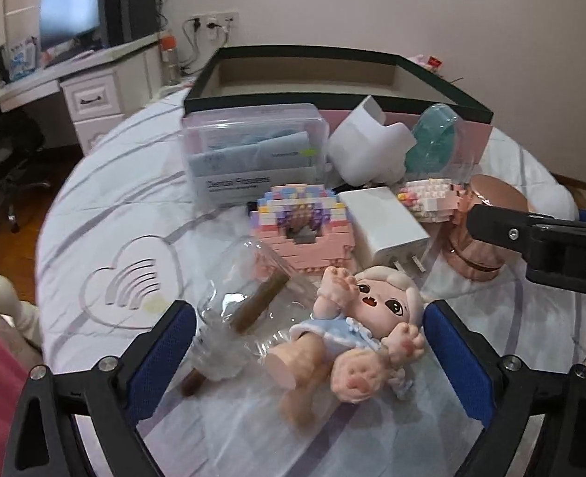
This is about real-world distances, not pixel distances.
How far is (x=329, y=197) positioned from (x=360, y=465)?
12.7 cm

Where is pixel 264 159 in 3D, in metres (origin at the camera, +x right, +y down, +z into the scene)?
(-0.018, -0.048, 0.168)

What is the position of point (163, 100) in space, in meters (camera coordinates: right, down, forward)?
(-0.179, -0.183, 0.328)

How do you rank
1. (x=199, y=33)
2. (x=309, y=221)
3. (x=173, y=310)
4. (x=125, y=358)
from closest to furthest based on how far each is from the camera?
(x=125, y=358) → (x=173, y=310) → (x=309, y=221) → (x=199, y=33)

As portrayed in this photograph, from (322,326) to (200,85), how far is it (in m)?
0.24

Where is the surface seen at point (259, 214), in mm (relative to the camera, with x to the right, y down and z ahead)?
(-17, -12, 139)

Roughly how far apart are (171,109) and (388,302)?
0.33 meters

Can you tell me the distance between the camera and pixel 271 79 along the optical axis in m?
0.37

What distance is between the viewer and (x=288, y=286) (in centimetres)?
12.6

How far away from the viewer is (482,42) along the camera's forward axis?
1040 millimetres

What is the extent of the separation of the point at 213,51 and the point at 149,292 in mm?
1456

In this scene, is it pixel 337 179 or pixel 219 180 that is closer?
pixel 219 180

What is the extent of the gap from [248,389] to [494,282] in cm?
15.3

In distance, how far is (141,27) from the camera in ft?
2.89

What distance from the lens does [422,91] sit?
0.32m

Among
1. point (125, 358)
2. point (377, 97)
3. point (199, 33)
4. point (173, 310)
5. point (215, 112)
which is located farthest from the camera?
point (199, 33)

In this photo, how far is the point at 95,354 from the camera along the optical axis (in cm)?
10.8

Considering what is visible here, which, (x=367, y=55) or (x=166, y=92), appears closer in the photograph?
(x=367, y=55)

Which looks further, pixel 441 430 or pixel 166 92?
pixel 166 92

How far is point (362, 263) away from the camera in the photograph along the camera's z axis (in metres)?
0.15

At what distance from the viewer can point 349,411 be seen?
100mm

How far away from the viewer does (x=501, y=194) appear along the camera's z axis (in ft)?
0.44

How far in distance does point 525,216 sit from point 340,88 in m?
0.34
